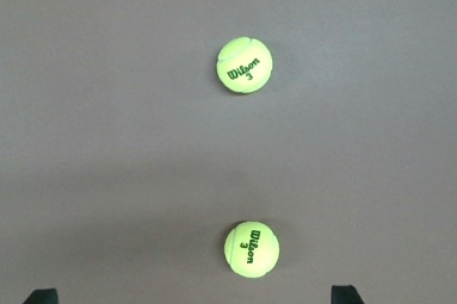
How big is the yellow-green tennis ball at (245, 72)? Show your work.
Real size: about 6.7 cm
Edge pixels: (245, 37), (245, 93)
Size in the image = 93 - 37 = 56 px
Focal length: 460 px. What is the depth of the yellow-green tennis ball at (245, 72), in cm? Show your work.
Depth = focal length * real size / size in the image = 460 * 6.7 / 56 = 55.0 cm
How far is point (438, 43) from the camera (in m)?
0.600
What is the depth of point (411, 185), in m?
0.611
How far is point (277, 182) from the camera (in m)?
0.613
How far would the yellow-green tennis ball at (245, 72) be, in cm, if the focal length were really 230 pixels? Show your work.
Depth = focal length * real size / size in the image = 230 * 6.7 / 56 = 27.5 cm
